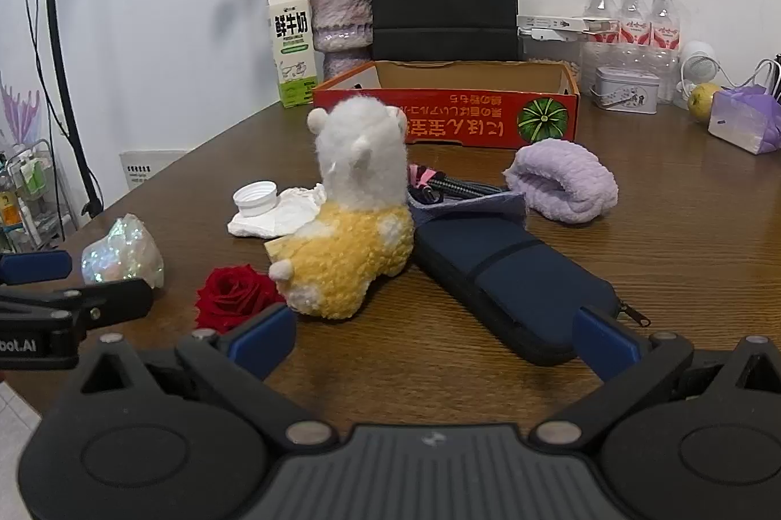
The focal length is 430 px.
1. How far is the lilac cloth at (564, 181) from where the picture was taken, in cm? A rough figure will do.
approx. 32 cm
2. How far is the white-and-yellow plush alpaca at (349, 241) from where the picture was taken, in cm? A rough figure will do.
approx. 24 cm
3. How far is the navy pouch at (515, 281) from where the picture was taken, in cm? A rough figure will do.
approx. 23 cm
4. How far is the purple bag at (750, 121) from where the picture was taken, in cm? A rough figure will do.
approx. 48 cm
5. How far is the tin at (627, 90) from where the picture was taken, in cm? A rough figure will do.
approx. 63 cm
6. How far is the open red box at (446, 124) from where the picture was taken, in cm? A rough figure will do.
approx. 50 cm
